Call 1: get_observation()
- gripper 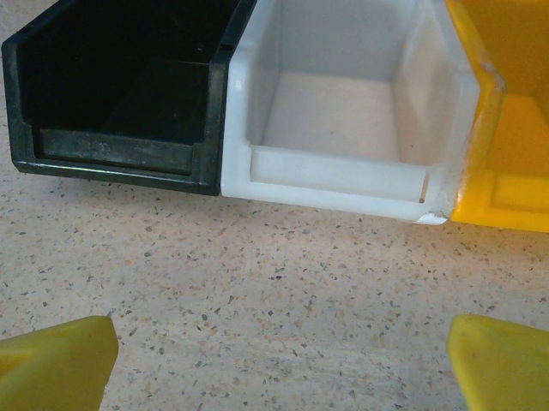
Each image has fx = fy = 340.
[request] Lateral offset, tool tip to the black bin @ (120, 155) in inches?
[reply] Roughly 3.4 inches left for the black bin @ (120, 155).
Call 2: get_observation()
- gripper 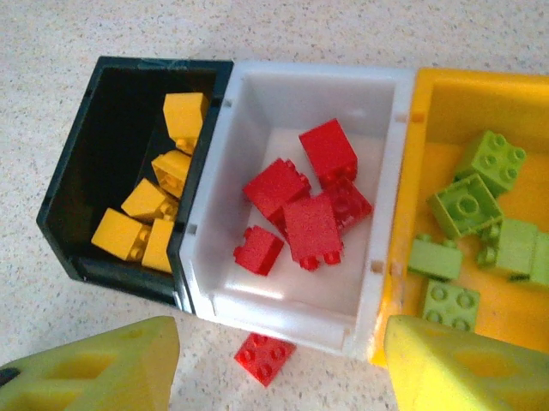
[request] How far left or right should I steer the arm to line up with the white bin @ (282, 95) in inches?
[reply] I'd say 0.1 inches right.
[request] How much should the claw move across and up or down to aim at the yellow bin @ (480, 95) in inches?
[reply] Move 4.6 inches right and 1.8 inches up to align with the yellow bin @ (480, 95).
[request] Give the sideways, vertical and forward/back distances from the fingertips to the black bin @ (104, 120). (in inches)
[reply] 5.6 inches left, 0.7 inches up and 8.2 inches forward to reach the black bin @ (104, 120).
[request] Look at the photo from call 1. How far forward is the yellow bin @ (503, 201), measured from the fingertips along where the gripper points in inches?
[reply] Close to 3.3 inches.
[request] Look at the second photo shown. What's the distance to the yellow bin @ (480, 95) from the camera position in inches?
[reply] Roughly 7.6 inches from the viewpoint.
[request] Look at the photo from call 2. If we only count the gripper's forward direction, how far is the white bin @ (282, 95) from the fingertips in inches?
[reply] Estimated 7.3 inches.
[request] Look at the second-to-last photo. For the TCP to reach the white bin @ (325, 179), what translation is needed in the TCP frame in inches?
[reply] 0.9 inches right, 0.3 inches up and 3.7 inches forward from the fingertips.
